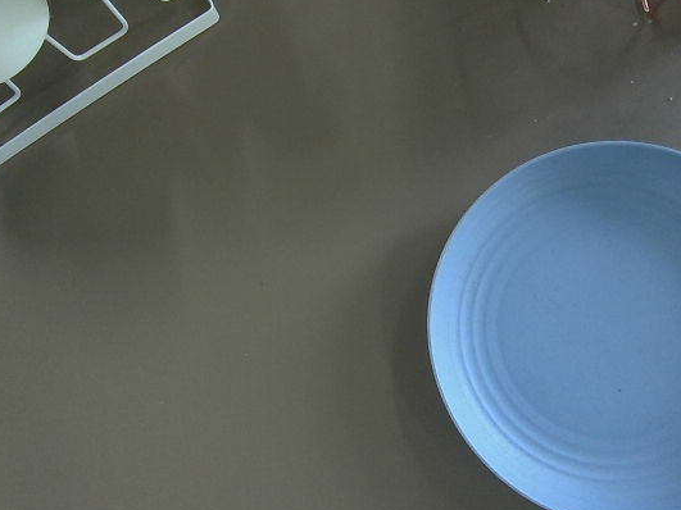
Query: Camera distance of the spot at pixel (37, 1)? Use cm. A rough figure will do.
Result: 33 centimeters.
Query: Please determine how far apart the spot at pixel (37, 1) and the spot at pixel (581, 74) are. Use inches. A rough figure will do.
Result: 13 inches.
